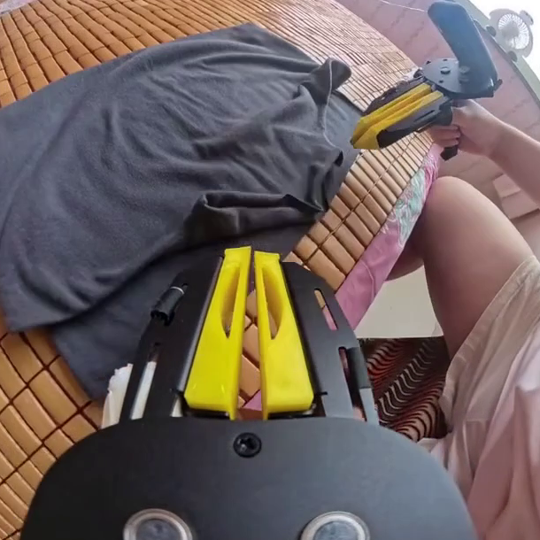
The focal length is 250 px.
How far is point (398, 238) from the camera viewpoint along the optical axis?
0.342 metres

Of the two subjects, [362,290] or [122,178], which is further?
[362,290]

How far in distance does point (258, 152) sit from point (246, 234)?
0.306ft

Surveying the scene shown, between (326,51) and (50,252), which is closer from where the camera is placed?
(50,252)

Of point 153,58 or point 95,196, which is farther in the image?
point 153,58

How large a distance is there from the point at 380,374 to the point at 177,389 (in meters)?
0.459

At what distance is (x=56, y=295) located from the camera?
0.466 ft

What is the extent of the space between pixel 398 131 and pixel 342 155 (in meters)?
0.094

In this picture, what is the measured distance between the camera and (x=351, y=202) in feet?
0.955

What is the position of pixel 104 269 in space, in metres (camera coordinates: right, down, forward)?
(-0.123, 0.002, 0.162)

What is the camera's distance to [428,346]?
16.39 inches

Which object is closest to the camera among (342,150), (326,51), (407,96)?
(407,96)

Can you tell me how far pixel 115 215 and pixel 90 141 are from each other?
89mm

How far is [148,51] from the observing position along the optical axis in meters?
0.227

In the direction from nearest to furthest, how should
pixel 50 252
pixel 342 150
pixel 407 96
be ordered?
pixel 50 252
pixel 407 96
pixel 342 150

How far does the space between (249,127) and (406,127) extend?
0.549ft

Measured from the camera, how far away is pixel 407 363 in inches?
16.15

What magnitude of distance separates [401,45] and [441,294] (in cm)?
138.4

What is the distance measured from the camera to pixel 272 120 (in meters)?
0.260

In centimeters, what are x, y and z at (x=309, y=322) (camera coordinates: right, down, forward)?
(1.4, 1.8, 8.5)

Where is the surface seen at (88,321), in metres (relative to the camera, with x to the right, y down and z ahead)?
(-0.130, 0.040, 0.149)

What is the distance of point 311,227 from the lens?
0.254 metres

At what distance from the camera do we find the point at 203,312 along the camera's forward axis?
0.085 meters
